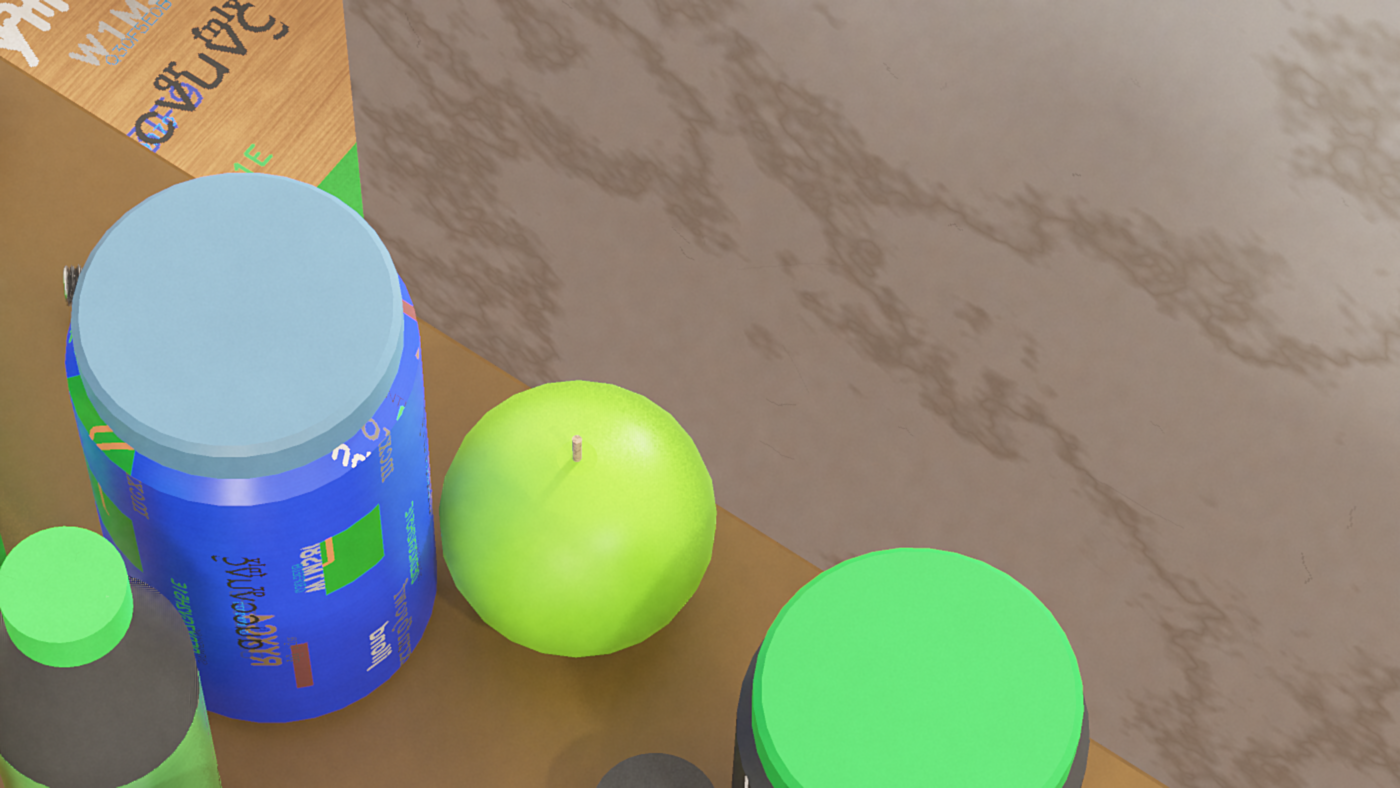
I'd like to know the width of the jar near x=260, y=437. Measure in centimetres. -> 8.3 centimeters.
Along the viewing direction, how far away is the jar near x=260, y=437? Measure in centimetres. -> 94.1 centimeters.
